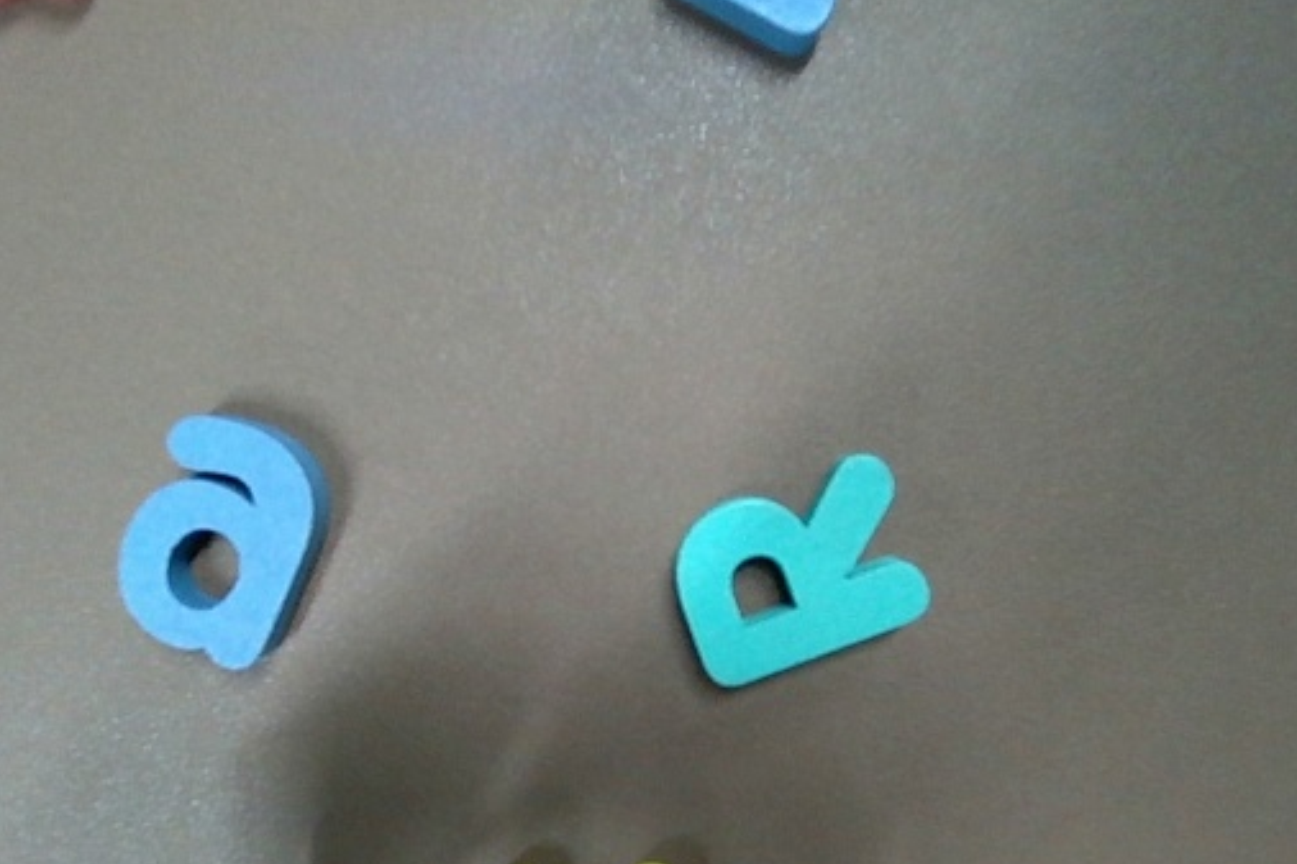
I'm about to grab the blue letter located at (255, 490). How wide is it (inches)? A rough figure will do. about 1 inch
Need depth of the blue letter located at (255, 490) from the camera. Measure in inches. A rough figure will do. about 5 inches
